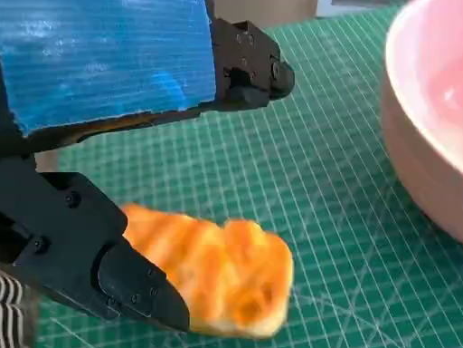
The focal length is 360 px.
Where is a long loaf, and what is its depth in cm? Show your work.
Pixel: (216, 271)
Edge pixels: (196, 331), (210, 221)
Apparent span = sqrt((210 - 196)^2 + (331 - 221)^2) = 111 px
Real span ≈ 5.6 cm
Depth = focal length * real span / apparent span = 360 * 5.6 / 111 = 18.2 cm
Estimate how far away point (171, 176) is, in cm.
26.9
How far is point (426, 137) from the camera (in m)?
0.15
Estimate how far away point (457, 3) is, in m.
0.23
